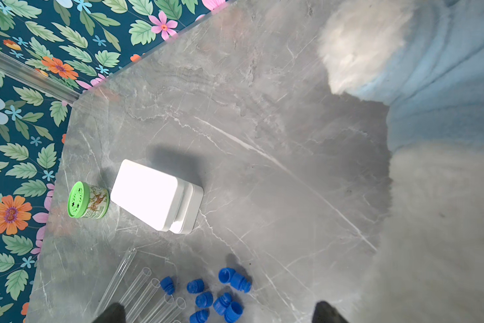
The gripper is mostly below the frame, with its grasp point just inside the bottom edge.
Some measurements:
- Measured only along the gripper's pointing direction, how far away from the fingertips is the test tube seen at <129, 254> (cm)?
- About 23.0 centimeters
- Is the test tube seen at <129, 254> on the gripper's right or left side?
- Left
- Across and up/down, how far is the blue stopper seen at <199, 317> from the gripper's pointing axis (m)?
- Left 0.017 meters; down 0.156 meters
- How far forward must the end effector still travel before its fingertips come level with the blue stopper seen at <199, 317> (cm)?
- About 10.8 centimeters
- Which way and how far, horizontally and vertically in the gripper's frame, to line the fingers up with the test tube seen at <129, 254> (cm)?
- Left 14.6 centimeters; down 17.7 centimeters
